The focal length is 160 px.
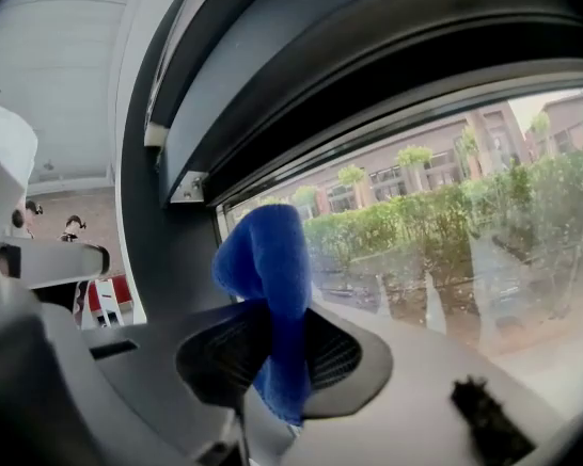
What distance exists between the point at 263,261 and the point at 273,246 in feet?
0.036

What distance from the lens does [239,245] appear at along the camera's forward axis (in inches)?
4.13

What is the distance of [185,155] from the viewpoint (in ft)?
0.292

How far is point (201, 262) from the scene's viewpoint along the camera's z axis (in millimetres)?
197

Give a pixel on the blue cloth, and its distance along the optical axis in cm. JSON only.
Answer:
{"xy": [270, 264], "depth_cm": 9.2}

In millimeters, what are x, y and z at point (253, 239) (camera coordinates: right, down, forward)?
(-24, 4, 100)

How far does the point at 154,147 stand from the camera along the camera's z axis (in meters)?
0.147

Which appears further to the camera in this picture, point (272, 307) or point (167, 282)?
point (167, 282)

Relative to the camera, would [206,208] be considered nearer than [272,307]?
No

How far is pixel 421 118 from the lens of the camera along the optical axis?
76mm

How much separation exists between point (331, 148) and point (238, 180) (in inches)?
3.65

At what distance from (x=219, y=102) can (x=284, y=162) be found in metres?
0.075

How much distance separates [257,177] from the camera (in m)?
0.148

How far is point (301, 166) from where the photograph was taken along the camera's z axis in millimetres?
138

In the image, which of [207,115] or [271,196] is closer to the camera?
[207,115]

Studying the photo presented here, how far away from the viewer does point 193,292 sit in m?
0.186

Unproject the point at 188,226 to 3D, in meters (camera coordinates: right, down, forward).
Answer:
(-0.133, -0.007, 0.187)

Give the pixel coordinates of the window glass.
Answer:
(459, 234)

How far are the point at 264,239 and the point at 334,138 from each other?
84mm
